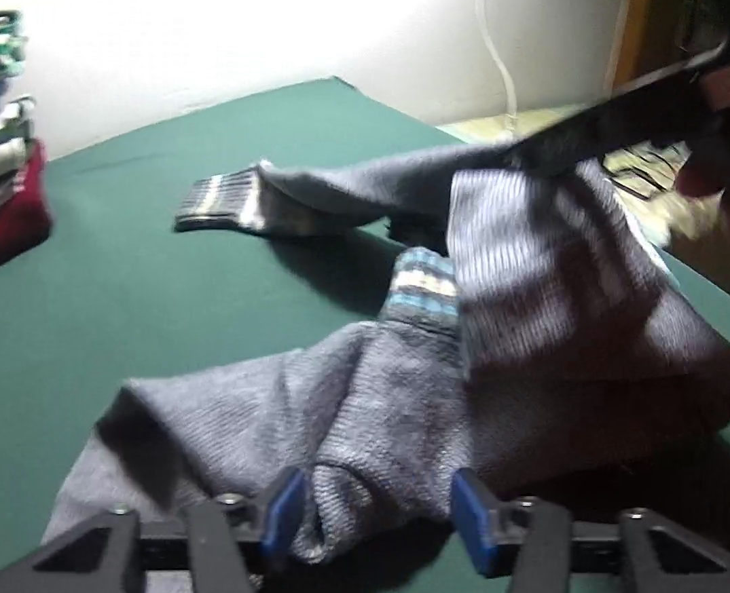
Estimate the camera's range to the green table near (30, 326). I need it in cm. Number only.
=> 30.6
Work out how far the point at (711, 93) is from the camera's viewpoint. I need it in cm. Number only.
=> 11.8
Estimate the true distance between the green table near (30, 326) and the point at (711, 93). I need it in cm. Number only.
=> 39.8
